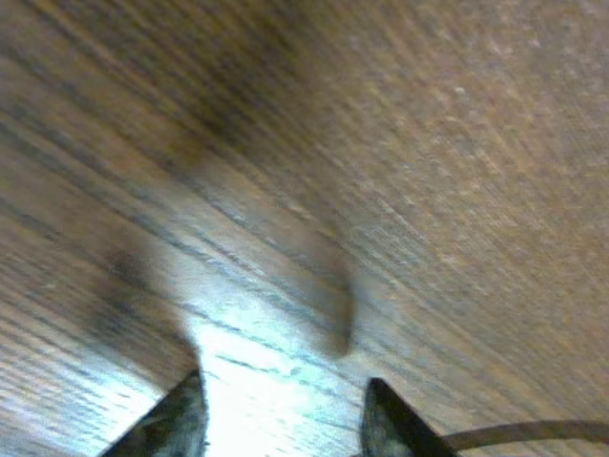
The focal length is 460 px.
depth from camera for point <29, 403>
(Unit: m) 0.085
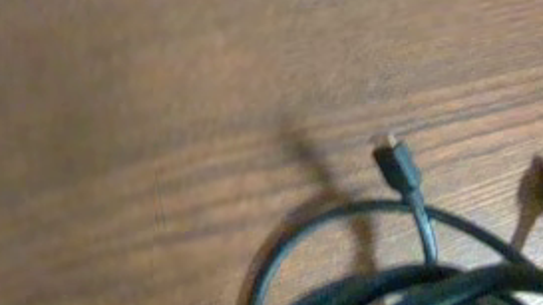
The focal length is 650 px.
depth from camera for point <178, 40>
(Unit: m) 0.280
